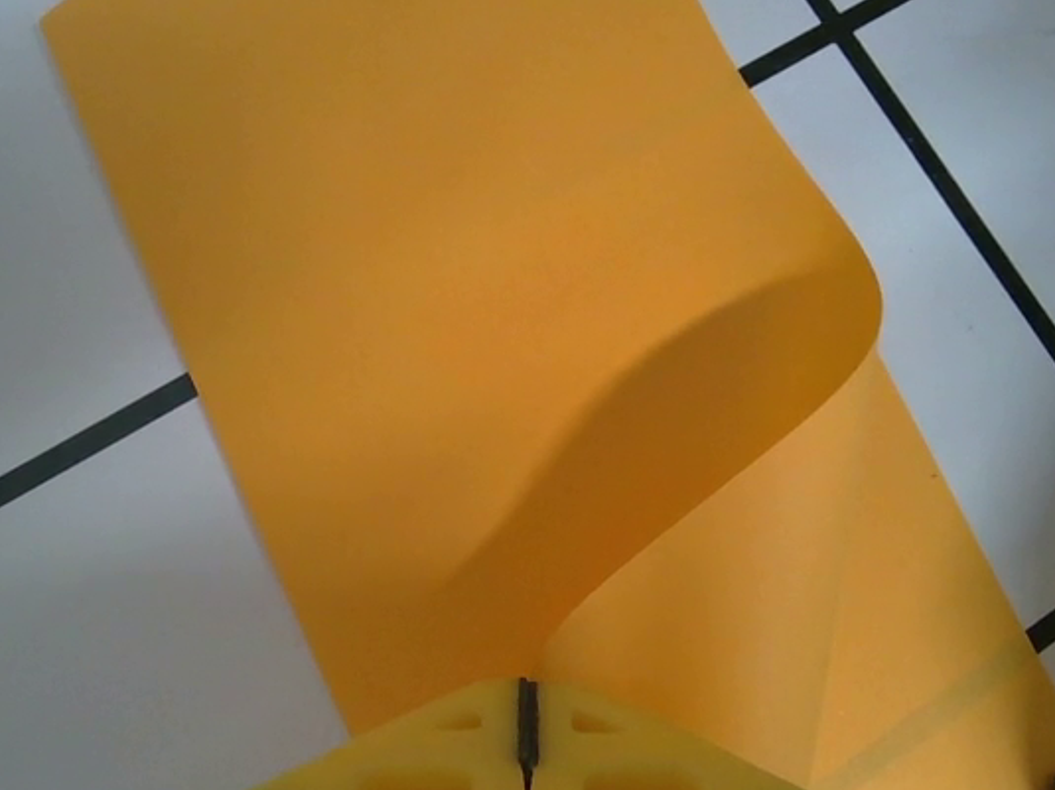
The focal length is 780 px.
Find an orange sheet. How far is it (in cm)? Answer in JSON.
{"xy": [523, 314], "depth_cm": 12.0}
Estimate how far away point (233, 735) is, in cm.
10.8
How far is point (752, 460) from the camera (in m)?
0.12
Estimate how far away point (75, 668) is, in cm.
10.8
